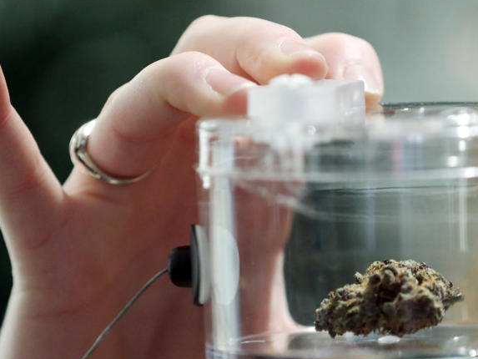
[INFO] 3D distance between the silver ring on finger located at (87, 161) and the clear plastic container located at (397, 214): 0.098 metres
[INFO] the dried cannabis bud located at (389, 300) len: 0.035 metres
